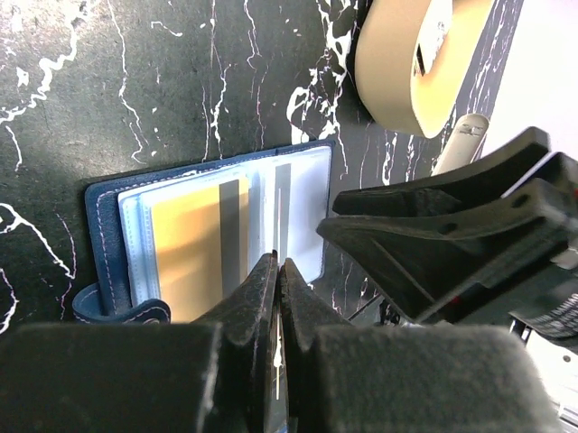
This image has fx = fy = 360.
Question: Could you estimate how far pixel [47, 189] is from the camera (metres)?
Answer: 0.116

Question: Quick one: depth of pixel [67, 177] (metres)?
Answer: 0.119

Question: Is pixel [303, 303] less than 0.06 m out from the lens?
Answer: Nope.

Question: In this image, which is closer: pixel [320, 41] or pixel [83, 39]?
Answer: pixel [83, 39]

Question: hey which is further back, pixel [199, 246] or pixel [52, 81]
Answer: pixel [199, 246]

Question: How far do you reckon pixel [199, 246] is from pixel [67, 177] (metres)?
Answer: 0.066

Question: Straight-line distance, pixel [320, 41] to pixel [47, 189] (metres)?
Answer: 0.158

